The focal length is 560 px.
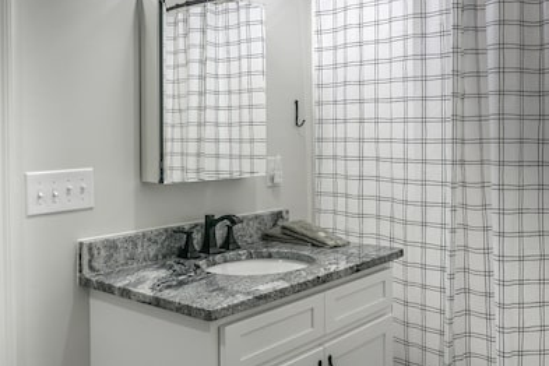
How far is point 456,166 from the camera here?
7.11ft

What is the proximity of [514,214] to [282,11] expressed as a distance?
1.28 meters

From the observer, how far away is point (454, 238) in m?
2.19

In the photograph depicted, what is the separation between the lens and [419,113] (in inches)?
89.1

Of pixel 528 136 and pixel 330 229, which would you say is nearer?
pixel 528 136

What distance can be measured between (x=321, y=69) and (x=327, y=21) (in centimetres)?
22

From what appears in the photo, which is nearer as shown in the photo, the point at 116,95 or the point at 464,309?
the point at 116,95

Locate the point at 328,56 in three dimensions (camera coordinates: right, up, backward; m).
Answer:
(0.25, 0.58, -2.55)

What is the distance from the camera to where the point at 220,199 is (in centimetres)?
221

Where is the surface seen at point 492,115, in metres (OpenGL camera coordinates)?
(0.79, 0.25, -2.04)

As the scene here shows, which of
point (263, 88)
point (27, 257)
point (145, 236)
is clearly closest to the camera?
point (27, 257)

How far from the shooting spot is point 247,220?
2.29 metres

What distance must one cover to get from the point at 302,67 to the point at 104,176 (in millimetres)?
1153

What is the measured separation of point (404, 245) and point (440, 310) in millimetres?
295

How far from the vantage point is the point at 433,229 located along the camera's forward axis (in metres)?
2.25

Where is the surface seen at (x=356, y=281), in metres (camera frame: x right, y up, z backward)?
(0.29, -0.35, -1.96)

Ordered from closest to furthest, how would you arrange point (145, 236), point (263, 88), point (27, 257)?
point (27, 257), point (145, 236), point (263, 88)

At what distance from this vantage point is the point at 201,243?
2.09 meters

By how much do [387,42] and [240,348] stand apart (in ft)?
4.77

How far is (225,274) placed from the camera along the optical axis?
6.21ft

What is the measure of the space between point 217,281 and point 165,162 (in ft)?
1.53

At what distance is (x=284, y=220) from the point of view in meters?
2.47

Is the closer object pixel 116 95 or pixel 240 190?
pixel 116 95
